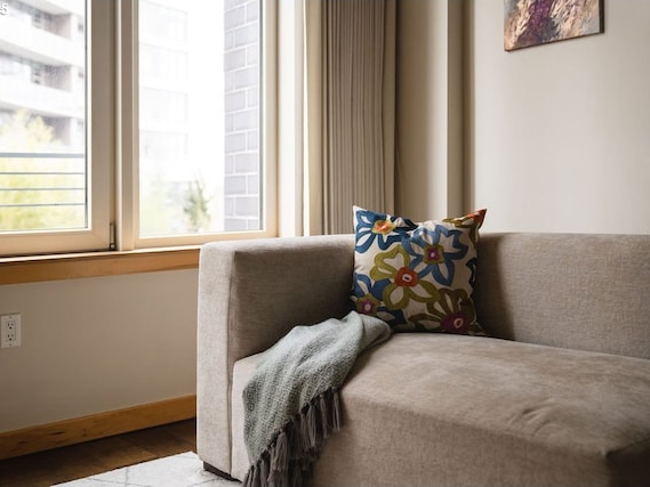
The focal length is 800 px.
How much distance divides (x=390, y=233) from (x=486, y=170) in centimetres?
103

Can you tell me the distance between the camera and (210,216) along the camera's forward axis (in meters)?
3.36

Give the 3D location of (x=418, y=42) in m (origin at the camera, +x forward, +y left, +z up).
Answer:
(3.59, -0.42, 0.90)

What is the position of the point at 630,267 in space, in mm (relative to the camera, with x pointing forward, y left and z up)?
(2245, -852, -67)

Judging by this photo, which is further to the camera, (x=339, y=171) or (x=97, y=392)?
(x=339, y=171)

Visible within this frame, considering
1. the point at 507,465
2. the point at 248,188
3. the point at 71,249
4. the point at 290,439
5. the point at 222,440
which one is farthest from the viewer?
the point at 248,188

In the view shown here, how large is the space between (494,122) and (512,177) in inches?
9.9

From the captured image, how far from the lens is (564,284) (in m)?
2.37

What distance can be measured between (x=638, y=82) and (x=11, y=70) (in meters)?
2.20

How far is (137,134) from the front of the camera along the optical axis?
306 cm

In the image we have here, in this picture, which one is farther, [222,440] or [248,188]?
[248,188]

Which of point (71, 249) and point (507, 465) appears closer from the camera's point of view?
point (507, 465)

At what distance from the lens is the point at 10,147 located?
8.99 feet

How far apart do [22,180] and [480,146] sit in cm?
185

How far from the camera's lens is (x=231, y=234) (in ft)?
11.2

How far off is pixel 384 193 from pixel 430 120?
388 millimetres

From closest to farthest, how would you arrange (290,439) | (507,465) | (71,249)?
1. (507,465)
2. (290,439)
3. (71,249)

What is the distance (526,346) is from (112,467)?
138cm

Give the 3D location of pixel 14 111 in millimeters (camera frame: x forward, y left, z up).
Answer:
(2747, 1067, 455)

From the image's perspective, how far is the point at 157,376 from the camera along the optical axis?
3083mm

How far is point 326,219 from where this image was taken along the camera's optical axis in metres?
3.47

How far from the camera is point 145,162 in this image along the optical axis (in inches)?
124

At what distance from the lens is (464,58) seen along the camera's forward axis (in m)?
3.51
